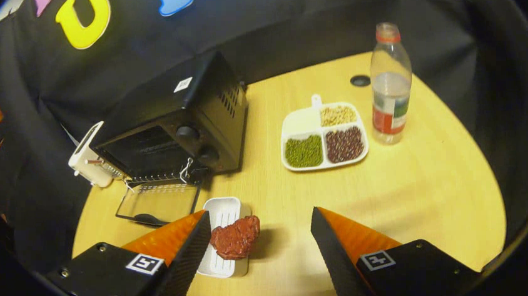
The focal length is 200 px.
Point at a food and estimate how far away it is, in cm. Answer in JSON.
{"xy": [304, 149], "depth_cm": 35.2}
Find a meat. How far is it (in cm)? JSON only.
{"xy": [234, 236], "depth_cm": 21.8}
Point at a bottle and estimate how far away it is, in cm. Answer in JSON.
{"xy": [390, 65], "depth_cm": 19.1}
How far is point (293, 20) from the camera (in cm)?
44.9
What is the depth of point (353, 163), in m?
0.298
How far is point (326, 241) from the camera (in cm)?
10.1
